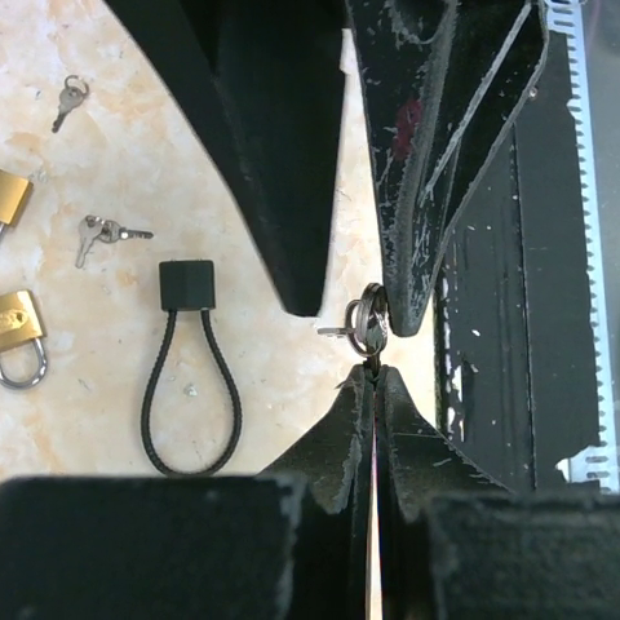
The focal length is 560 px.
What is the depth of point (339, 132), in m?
0.15
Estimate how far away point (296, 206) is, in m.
0.13
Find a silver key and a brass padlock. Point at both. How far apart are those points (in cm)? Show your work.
Silver key: at (75, 89), depth: about 37.5 cm
Brass padlock: at (3, 319), depth: about 33.4 cm
Offset across the image: about 15.7 cm
Depth offset = 37.5 - 33.4 = 4.1 cm
Distance = sqrt(offset across the image^2 + depth offset^2) = sqrt(15.7^2 + 4.1^2) = 16.2 cm
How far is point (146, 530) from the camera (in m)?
0.03
